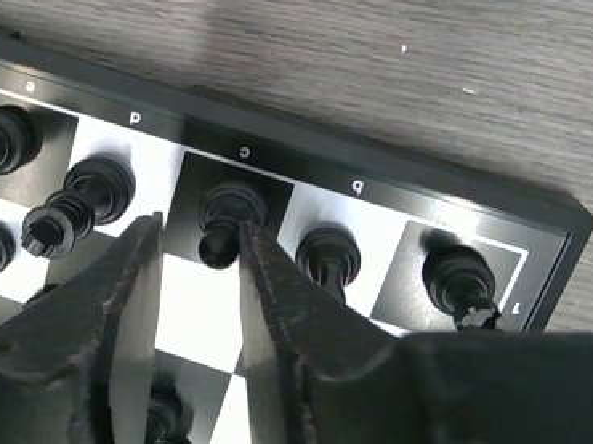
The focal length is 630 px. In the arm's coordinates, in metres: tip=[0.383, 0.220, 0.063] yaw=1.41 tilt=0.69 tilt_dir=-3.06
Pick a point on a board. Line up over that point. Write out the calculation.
Board: at (186, 141)
Spot straight below the gripper: (203, 227)
Offset right in the picture ≈ -0.008 m
Offset up in the picture ≈ 0.018 m
Picture right, in the arm's axes = (cos(yaw), sin(yaw)) = (cos(1.41), sin(1.41)) = (0.160, 0.987)
Picture up, in the arm's axes = (-sin(yaw), cos(yaw)) = (-0.987, 0.160)
Move = offset right × picture right + offset up × picture up = -0.008 × (0.160, 0.987) + 0.018 × (-0.987, 0.160) = (-0.019, -0.005) m
Goal = tip + move = (0.383, 0.220) + (-0.019, -0.005) = (0.364, 0.215) m
Distance to move = √((-0.019)² + (-0.005)²) = 0.01965 m
Already lined up (within 0.02 m)? 0.01965 < 0.02, so yes
